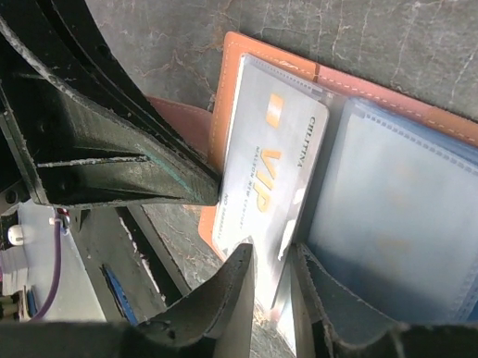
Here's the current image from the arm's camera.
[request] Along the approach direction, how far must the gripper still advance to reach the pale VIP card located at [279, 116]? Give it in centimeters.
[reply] Around 3.3 cm to go.
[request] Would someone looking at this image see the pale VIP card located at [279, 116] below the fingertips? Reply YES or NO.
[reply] NO.
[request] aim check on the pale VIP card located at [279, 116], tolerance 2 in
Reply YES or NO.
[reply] YES.
